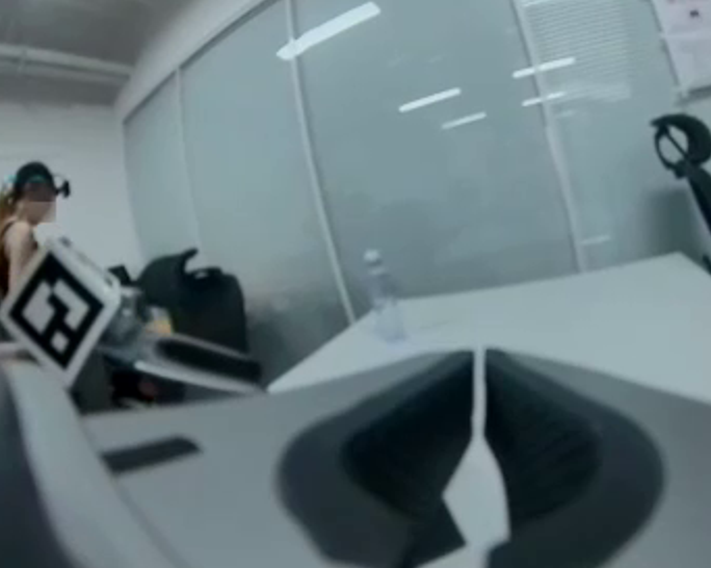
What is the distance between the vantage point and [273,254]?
5.985 ft

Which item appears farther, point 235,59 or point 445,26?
point 235,59

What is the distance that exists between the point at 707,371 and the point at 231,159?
84.84 inches

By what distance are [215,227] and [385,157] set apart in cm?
131.4

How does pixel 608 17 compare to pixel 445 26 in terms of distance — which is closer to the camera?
pixel 608 17

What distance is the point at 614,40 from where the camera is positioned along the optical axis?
0.616m

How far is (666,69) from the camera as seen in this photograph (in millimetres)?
544

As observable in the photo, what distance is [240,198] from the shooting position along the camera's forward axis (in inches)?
73.37

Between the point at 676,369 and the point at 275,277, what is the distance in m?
1.809

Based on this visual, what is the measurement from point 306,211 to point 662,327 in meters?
1.508

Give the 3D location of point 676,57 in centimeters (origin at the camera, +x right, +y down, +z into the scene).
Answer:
(106.8, -76.4, 50.0)

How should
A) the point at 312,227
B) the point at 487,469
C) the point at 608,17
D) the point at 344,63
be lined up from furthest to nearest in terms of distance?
1. the point at 312,227
2. the point at 344,63
3. the point at 608,17
4. the point at 487,469

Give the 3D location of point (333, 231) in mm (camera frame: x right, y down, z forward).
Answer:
(-109, -243, 1542)

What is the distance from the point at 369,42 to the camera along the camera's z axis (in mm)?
1155

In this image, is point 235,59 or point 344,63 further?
point 235,59

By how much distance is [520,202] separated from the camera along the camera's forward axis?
1.018 metres

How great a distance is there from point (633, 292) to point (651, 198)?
559mm

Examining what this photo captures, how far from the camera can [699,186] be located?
0.397 meters

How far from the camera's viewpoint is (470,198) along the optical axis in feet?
3.682

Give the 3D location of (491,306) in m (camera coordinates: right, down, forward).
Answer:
(0.359, 0.074, 0.805)

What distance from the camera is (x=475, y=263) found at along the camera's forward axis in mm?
1199

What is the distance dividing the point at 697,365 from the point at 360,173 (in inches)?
52.68

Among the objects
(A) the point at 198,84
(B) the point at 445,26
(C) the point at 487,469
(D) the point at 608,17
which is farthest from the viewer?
(A) the point at 198,84
